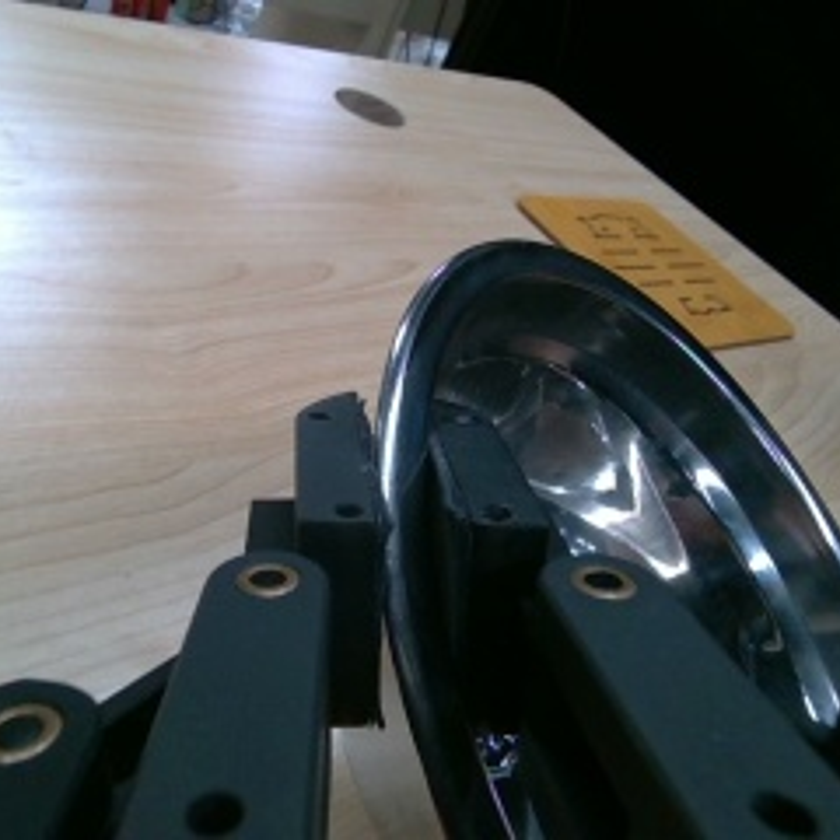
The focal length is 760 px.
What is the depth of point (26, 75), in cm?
36.2
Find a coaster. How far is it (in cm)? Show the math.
Location: (614, 232)
Edges: (564, 197), (769, 338)
Apparent size = √((769 - 564)² + (338 - 197)²) = 249 px
Actual size ≈ 14.8 cm
Depth = focal length × actual size / apparent size = 760 × 14.8 / 249 = 45.2 cm
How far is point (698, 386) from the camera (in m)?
0.188
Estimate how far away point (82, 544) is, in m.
0.197
